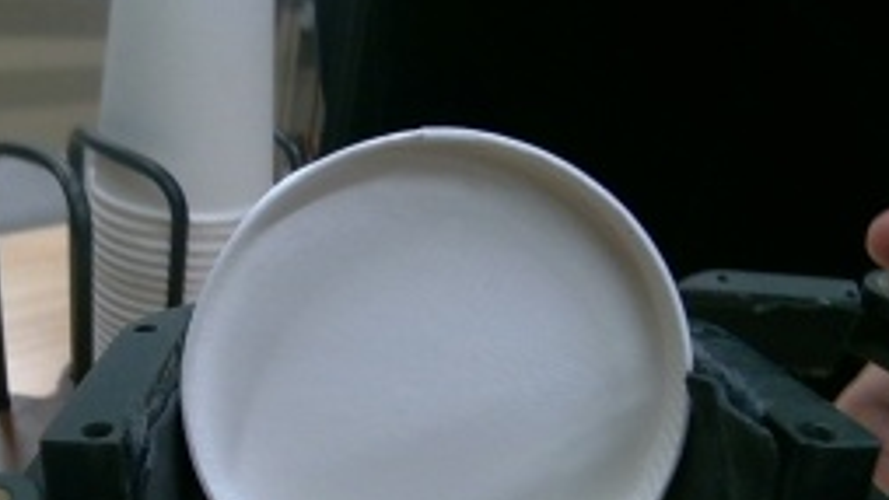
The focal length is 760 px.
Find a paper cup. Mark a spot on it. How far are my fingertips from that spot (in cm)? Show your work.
Where the fingertips would meet: pixel (404, 403), depth ≈ 11.4 cm
Paper cup: pixel (439, 337), depth ≈ 9.1 cm
Forward = object depth - fingertip depth = 9.1 - 11.4 = -2.3 cm
Right of the fingertips ≈ 0.2 cm
Down from the fingertips ≈ -0.9 cm
Total distance = sqrt(forward^2 + right^2 + down^2) = sqrt((-2.3)^2 + 0.2^2 + (-0.9)^2) = 2.5 cm
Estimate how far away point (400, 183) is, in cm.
8.9
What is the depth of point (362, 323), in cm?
9.1
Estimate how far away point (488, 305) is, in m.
0.090
